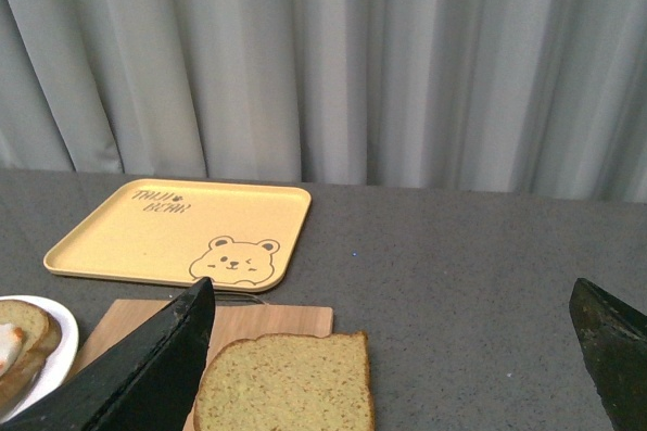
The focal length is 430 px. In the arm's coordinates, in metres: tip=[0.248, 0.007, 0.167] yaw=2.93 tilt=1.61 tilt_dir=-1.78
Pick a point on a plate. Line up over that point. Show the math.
Plate: pixel (59, 363)
Going straight down, the gripper lands: below the picture
Gap right in the picture ≈ -0.280 m
Gap up in the picture ≈ 0.193 m
Picture right, in the arm's axes = (cos(yaw), sin(yaw)) = (cos(2.93), sin(2.93)) = (-0.978, 0.210)
Picture up, in the arm's axes = (-sin(yaw), cos(yaw)) = (-0.210, -0.978)
Move = gap right * picture right + gap up * picture up = -0.280 * (-0.978, 0.210) + 0.193 * (-0.210, -0.978) = (0.233, -0.248) m
Target = tip + move = (0.248, 0.007) + (0.233, -0.248) = (0.481, -0.241) m
Distance to move = sqrt(0.233^2 + (-0.248)^2) = 0.340 m
Lined up before moving (within 0.02 m)? 0.340 >= 0.02, so no
